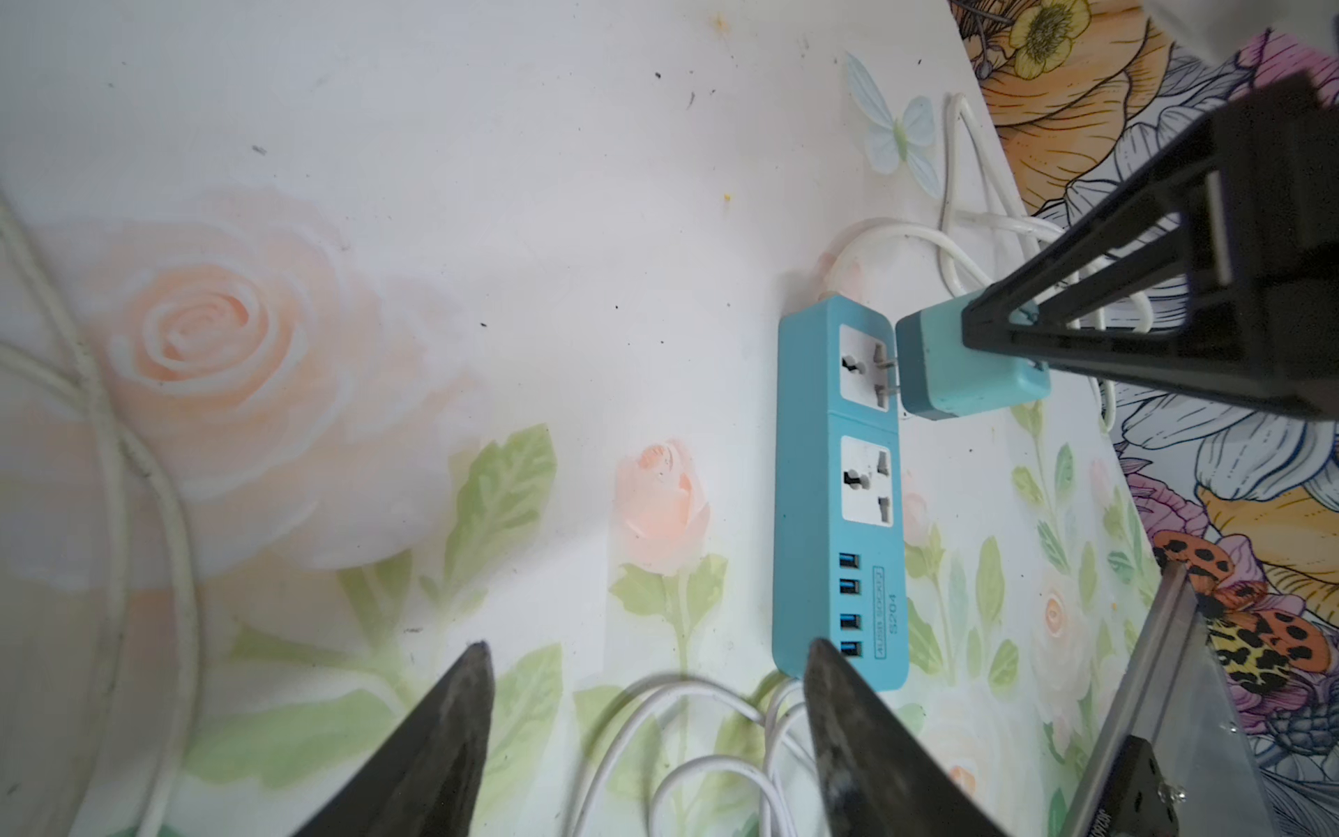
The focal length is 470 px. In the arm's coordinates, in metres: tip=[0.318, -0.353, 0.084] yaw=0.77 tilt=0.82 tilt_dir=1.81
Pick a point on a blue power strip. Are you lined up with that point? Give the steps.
Blue power strip: pixel (839, 559)
Going straight down, the gripper lands at: (547, 605)
Gap right in the image ≈ 0.115 m
Gap up in the image ≈ 0.011 m
Image right, in the arm's axes = (cos(yaw), sin(yaw)) = (cos(0.77), sin(0.77)) = (0.718, 0.696)
Image up, in the arm's axes = (-sin(yaw), cos(yaw)) = (-0.696, 0.718)
Move = gap right · image right + gap up · image up = 0.115 · (0.718, 0.696) + 0.011 · (-0.696, 0.718) = (0.075, 0.088) m
Goal = tip + move = (0.318, -0.353) + (0.075, 0.088) = (0.393, -0.265) m
Distance to move = √(0.075² + 0.088²) = 0.116 m
Lined up (within 0.02 m)? 0.116 ≥ 0.02, so no
